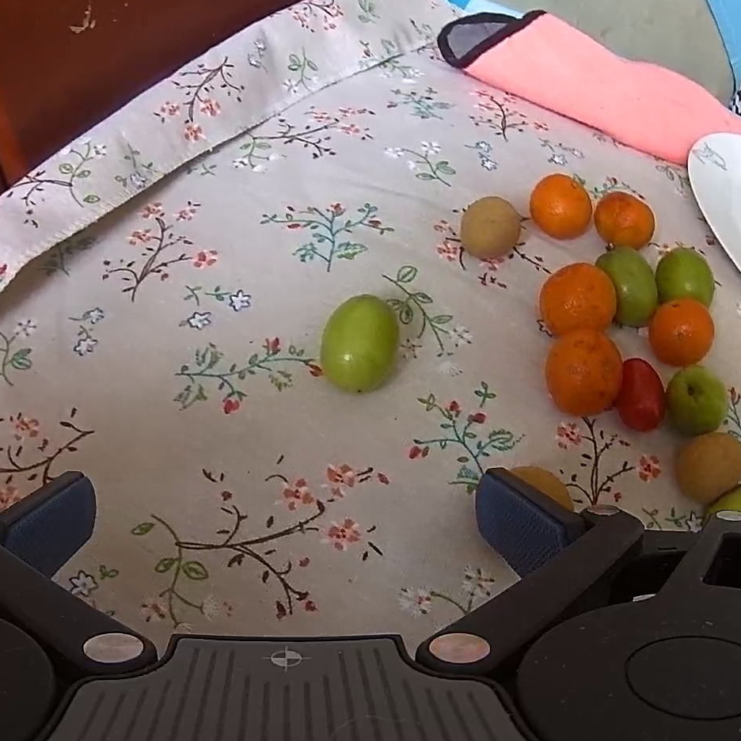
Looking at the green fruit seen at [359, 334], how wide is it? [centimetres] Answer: It's about 2.6 cm across.
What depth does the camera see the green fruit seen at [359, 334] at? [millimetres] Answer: Roughly 204 mm.
